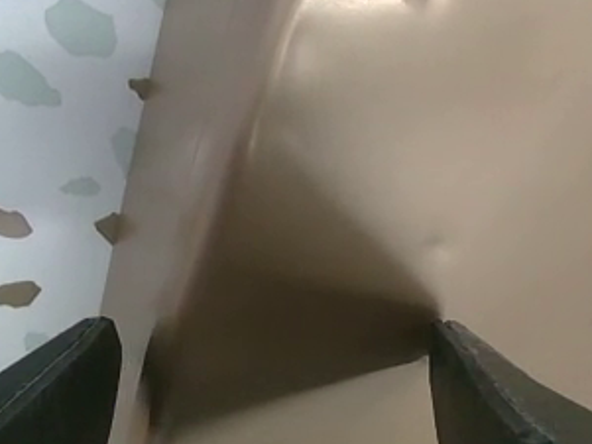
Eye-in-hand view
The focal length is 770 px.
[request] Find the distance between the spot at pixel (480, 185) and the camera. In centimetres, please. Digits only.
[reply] 13.5
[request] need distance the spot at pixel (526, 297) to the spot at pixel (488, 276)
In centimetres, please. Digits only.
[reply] 1.2
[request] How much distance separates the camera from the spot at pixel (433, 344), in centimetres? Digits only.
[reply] 14.9
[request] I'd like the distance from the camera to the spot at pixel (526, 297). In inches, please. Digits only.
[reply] 6.0
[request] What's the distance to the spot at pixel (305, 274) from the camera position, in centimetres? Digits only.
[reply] 13.1
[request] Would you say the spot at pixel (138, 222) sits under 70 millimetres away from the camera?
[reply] no
